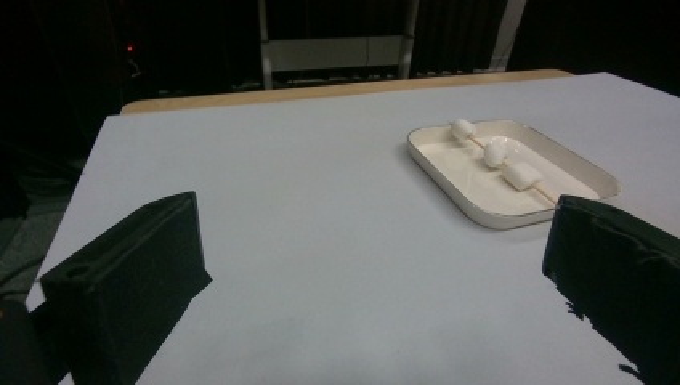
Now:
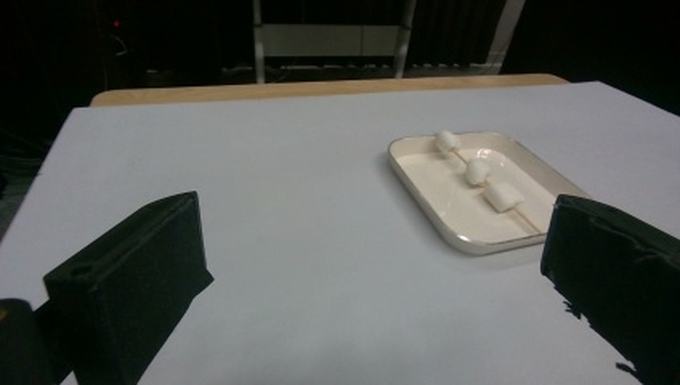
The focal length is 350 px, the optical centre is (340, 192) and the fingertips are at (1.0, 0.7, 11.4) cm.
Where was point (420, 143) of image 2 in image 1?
[437, 133]
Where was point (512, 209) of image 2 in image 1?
[531, 187]
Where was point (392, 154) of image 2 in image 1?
[411, 143]
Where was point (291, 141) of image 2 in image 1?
[312, 137]
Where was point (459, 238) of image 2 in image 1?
[484, 213]
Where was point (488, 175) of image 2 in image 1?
[506, 157]
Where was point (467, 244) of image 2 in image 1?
[492, 219]
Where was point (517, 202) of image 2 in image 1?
[536, 180]
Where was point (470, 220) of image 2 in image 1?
[493, 199]
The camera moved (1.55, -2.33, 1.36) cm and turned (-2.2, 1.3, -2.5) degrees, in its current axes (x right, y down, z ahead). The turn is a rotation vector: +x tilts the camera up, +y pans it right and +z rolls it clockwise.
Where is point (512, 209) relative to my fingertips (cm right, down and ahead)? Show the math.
Match in image 1: (531, 187)
Lens distortion: small
Corrected for the turn = (531, 187) rotated by (2.2, -1.3, 2.5) degrees = (521, 182)
Shift in y = 182 - 209 = -27 px
Pixels from centre = 182 - 192 = -10 px
Depth = (focal length * move down - pixels from centre * move ahead) / shift = (350 * (-2.33) - (-10) * 1.36) / (-27) = (-815.5 - (-13.6)) / (-27) = -801.9 / (-27) = 29.7 cm
Right of the camera = (x - centre x) * depth / focal length = (512 - 340) * 29.7 / 350 = 14.6 cm
Down from the camera = (y - centre y) * depth / focal length = (209 - 192) * 29.7 / 350 = 1.4 cm
From the fingertips = (right, down, depth) - fingertips = (14.6, 1.4, 29.7) - (1.0, 0.7, 11.4) = (13.6, 0.7, 18.3) cm
Between the fingers? no
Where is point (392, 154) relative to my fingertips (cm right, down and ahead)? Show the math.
Match in image 1: (411, 143)
Lens distortion: small
Corrected for the turn = (411, 143) rotated by (2.2, -1.3, 2.5) degrees = (406, 132)
Shift in y = 132 - 154 = -22 px
Pixels from centre = 132 - 192 = -60 px
Depth = (focal length * move down - pixels from centre * move ahead) / shift = (350 * (-2.33) - (-60) * 1.36) / (-22) = (-815.5 - (-81.6)) / (-22) = -733.9 / (-22) = 33.4 cm
Right of the camera = (x - centre x) * depth / focal length = (392 - 340) * 33.4 / 350 = 5.0 cm
Down from the camera = (y - centre y) * depth / focal length = (154 - 192) * 33.4 / 350 = -3.6 cm
From the fingertips = (right, down, depth) - fingertips = (5.0, -3.6, 33.4) - (1.0, 0.7, 11.4) = (4.0, -4.3, 22.0) cm
Between the fingers? no
